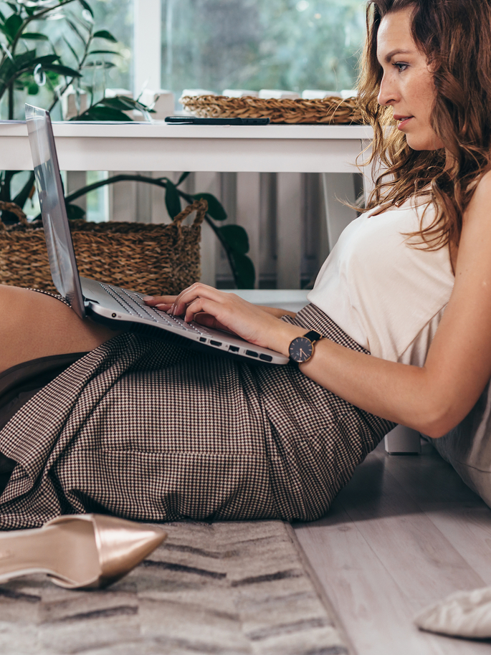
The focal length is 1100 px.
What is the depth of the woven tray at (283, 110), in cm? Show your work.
Edge pixels: (185, 108), (361, 109)
Physical size ≈ 30.6 cm
Size in pixels = √((361 - 185)² + (109 - 108)²) = 176 px
Distance = focal length · physical size / size in pixels = 1100 · 30.6 / 176 = 191.2 cm
